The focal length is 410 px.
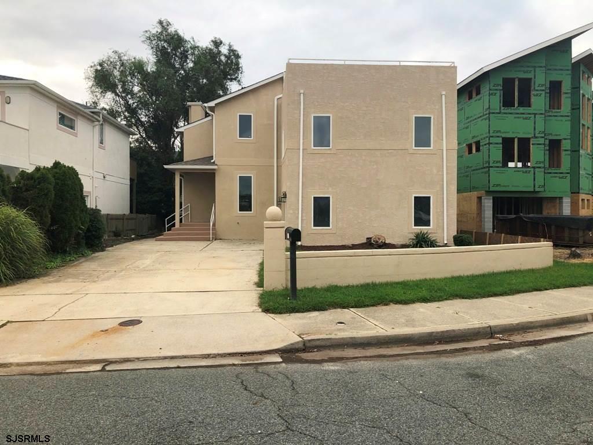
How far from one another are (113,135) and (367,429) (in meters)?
24.7

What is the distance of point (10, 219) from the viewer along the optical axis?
375 inches

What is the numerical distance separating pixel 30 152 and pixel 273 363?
632 inches

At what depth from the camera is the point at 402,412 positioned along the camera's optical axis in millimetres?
3695

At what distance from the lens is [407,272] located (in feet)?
29.8

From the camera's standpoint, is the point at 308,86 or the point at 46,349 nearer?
the point at 46,349

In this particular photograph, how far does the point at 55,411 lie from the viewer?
3672mm

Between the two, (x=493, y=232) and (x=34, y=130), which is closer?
(x=34, y=130)

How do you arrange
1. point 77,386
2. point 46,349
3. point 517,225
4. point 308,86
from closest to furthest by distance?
point 77,386
point 46,349
point 308,86
point 517,225

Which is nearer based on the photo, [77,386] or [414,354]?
[77,386]

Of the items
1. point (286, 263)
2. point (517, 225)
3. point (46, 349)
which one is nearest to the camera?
point (46, 349)

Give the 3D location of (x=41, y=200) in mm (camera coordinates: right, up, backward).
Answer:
(-6995, 613, -11289)

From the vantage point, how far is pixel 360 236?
1591 cm

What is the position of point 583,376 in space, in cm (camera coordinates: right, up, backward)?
(318, -171, -456)

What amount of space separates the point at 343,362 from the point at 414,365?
33.4 inches

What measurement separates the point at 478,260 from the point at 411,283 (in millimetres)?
2467

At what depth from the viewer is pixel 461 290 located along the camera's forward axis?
326 inches

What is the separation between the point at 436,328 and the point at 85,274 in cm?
861

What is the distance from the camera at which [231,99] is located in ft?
65.9

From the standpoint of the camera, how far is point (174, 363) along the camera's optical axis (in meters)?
4.92

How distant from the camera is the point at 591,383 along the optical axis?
4.36 m

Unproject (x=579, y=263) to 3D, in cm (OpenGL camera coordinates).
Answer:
(876, -126, -1272)

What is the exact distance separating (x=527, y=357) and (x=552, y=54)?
2411 centimetres
